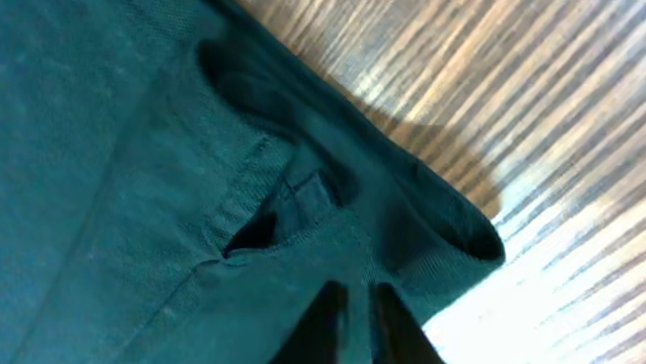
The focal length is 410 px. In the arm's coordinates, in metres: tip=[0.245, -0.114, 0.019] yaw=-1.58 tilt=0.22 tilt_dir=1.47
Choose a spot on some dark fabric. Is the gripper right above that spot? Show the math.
Dark fabric: at (181, 186)
Where the gripper would land: (374, 245)
Offset right in the image ≈ -0.060 m
Offset up in the image ≈ 0.009 m
Image right, in the arm's axes = (cos(yaw), sin(yaw)) = (cos(-1.58), sin(-1.58)) = (-0.009, -1.000)
Image up, in the arm's axes = (-sin(yaw), cos(yaw)) = (1.000, -0.009)
Move = offset right × image right + offset up × image up = -0.060 × (-0.009, -1.000) + 0.009 × (1.000, -0.009) = (0.010, 0.060) m
Goal = tip + move = (0.245, -0.114) + (0.010, 0.060) = (0.255, -0.054) m
Length of the move = √(0.010² + 0.060²) = 0.061 m
Lined up (within 0.02 m)? 0.061 ≥ 0.02, so no
